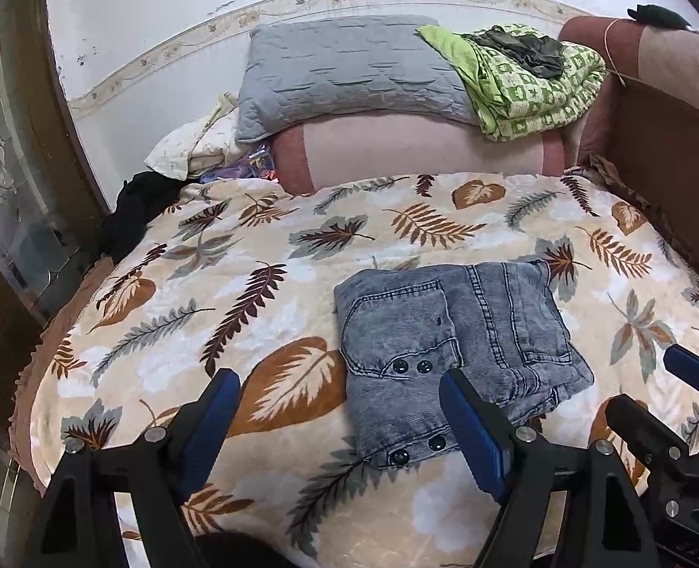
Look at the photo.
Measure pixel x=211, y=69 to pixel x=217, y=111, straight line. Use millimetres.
244 mm
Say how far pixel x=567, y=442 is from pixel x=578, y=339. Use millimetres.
141 mm
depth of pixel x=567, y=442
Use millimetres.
212 mm
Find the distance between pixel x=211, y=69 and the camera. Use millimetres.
757 mm
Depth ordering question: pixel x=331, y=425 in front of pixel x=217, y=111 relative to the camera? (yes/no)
yes
